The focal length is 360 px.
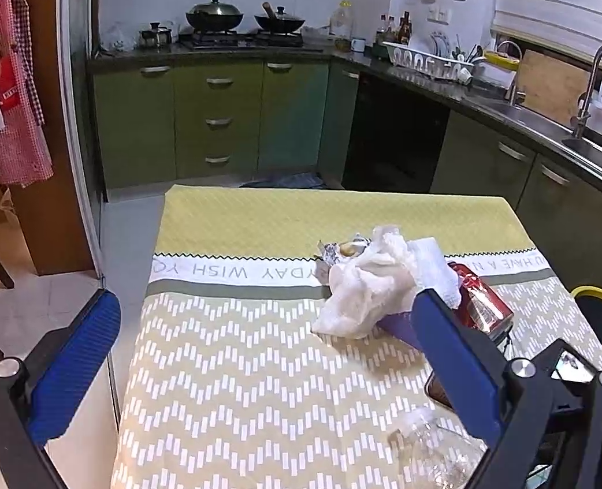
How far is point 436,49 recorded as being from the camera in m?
1.63

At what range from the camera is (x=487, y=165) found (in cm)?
111.7

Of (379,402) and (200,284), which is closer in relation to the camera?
(379,402)

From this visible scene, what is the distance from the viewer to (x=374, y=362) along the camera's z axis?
0.35 m

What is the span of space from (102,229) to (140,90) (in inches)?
27.51

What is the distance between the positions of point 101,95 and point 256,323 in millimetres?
1531

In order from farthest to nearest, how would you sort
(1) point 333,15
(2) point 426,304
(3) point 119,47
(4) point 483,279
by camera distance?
(1) point 333,15
(3) point 119,47
(4) point 483,279
(2) point 426,304

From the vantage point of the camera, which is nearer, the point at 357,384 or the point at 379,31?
the point at 357,384

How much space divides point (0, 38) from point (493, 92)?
203.2cm

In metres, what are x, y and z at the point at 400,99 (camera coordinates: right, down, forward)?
(0.449, -0.622, 1.427)

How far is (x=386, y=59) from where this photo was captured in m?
1.79

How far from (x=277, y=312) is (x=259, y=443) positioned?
158 millimetres

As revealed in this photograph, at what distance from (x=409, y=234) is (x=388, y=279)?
9.21 inches

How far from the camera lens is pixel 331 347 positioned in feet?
1.20

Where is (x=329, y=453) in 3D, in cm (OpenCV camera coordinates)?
(2.8, 18.2, 27.0)

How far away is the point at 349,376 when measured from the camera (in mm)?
339

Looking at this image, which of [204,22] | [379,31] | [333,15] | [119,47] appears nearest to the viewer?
[119,47]

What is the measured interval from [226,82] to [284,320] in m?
1.56

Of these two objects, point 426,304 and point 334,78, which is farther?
point 334,78

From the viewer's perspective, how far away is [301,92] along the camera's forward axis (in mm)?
1826

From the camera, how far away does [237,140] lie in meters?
1.84

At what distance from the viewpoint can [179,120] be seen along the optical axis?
162.7cm

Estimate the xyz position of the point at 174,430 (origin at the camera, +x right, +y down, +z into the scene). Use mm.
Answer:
(-104, 166, 266)
